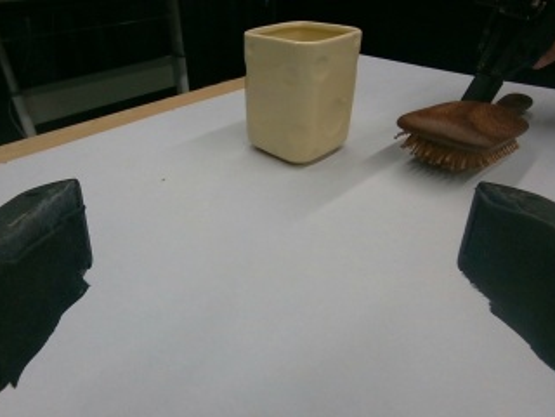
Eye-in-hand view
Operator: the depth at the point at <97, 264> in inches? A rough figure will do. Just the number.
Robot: 9
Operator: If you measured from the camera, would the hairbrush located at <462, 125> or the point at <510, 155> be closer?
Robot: hairbrush located at <462, 125>
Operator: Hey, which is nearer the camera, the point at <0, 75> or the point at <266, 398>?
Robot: point at <266, 398>
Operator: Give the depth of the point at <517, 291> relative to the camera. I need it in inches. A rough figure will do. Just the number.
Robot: 3
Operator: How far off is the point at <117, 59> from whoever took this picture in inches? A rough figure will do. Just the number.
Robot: 72
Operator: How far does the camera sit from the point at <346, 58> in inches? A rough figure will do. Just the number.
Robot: 13
